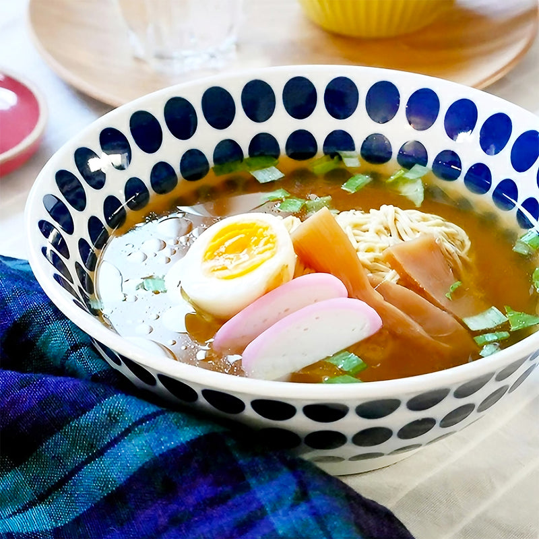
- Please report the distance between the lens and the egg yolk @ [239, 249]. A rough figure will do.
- Approximately 43 centimeters.
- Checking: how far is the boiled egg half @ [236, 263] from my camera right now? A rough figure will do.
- 42 centimeters or so.
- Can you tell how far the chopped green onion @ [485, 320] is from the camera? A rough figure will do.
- It's roughly 42 centimeters from the lens.
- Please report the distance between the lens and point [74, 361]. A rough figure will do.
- Its depth is about 39 centimeters.
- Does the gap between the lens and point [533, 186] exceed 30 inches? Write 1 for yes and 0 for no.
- 0
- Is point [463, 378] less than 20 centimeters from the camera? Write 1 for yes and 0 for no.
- 0
